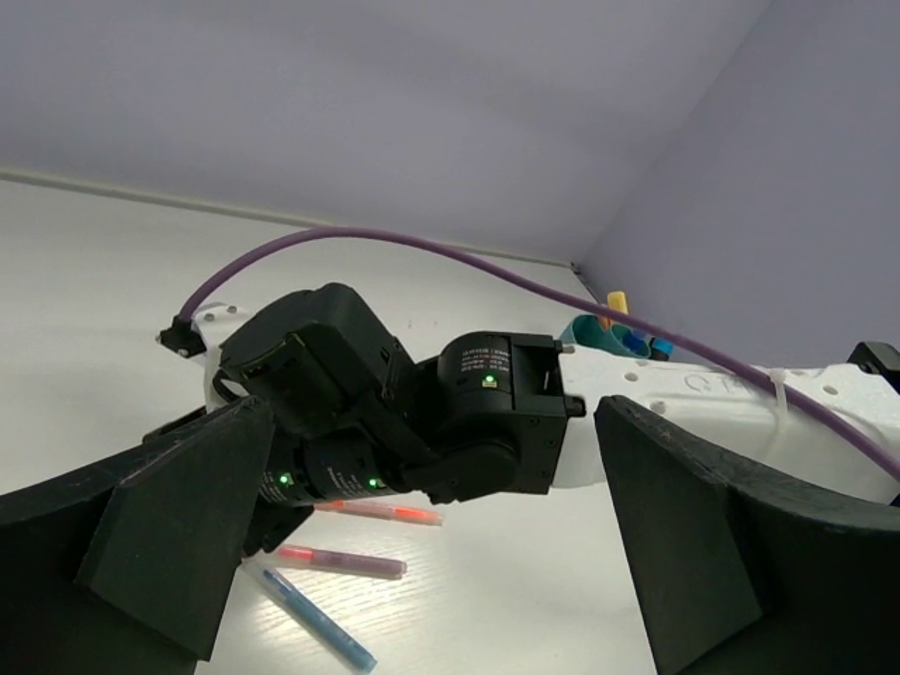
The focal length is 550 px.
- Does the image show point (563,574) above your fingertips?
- No.
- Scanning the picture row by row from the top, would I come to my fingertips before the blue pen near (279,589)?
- Yes.
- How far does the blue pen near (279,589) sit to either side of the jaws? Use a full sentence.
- For the fingers to line up with the blue pen near (279,589), the hand should shift 4.9 inches left.
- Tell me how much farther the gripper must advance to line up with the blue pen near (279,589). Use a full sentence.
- Ignoring sideways offset, the blue pen near (279,589) is ahead of the fingertips along the gripper's pointing direction by 1.3 inches.
